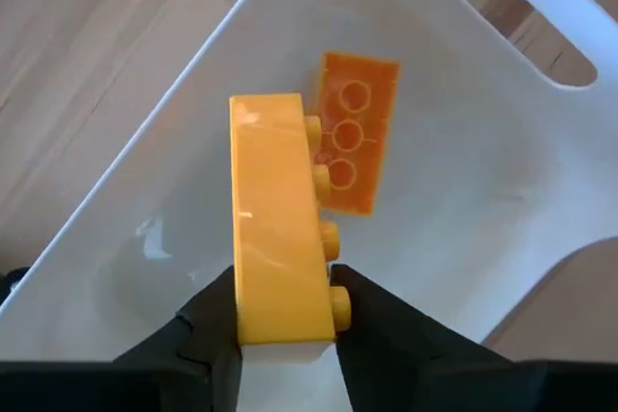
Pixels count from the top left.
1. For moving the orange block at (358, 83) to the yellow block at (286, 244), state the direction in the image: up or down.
Down.
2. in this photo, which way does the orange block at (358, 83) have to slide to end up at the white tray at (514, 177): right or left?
Right.
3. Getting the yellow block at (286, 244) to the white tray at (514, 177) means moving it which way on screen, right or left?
Right.
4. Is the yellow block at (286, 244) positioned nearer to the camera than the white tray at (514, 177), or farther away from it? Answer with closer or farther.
Closer.
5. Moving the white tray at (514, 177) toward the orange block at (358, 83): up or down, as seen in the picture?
Up.
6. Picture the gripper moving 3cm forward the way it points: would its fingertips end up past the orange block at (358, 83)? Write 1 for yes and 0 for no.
0
